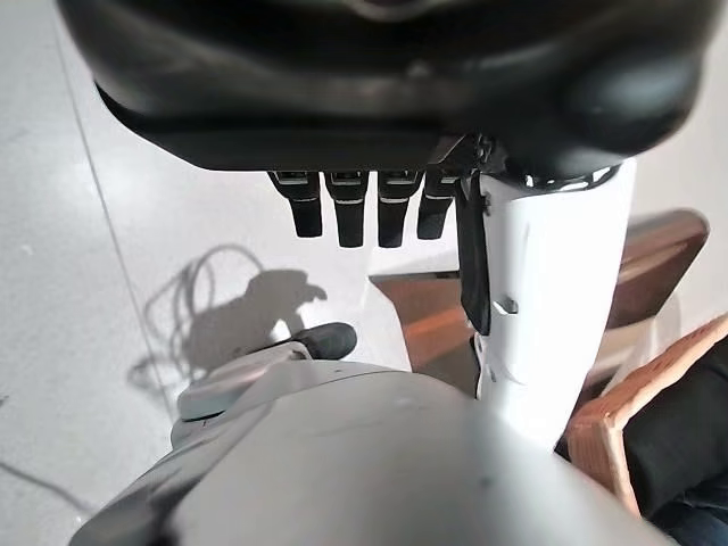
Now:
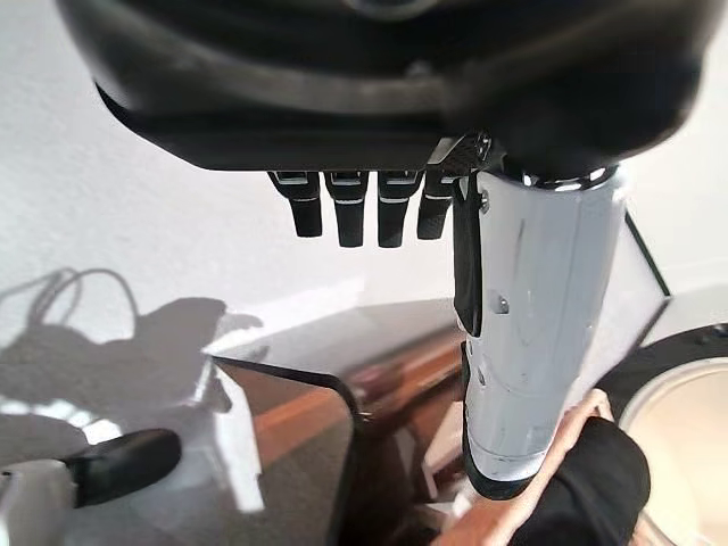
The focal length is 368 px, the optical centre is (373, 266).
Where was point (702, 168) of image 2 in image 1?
out of view
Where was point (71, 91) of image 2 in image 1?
hidden
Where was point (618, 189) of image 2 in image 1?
on the gripper
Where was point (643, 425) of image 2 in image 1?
out of view
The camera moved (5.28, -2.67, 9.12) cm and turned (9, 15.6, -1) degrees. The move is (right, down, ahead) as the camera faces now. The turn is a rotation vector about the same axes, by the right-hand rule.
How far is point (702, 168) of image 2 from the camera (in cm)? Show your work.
Same point in image 1: out of view, so can't triangulate
Depth: about 120.8 cm
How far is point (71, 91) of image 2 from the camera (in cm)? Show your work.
Same point in image 1: hidden, so can't triangulate
Depth: about 42.9 cm
